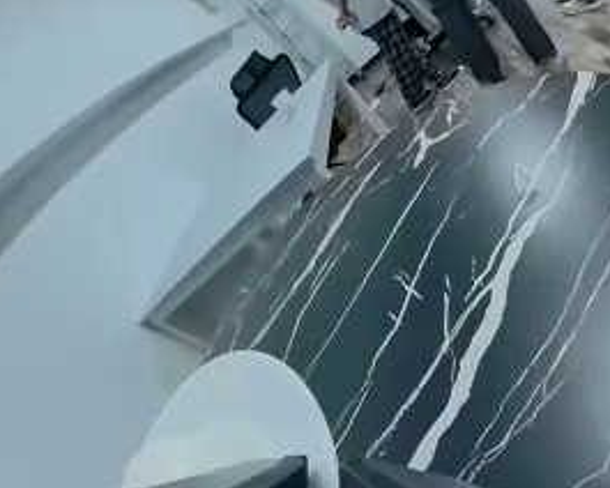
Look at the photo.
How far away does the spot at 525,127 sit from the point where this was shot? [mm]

330

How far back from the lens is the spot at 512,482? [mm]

155

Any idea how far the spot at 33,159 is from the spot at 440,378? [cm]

166.1

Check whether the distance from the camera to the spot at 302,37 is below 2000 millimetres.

no

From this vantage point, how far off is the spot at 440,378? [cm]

24.0

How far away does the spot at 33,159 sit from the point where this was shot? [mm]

1249

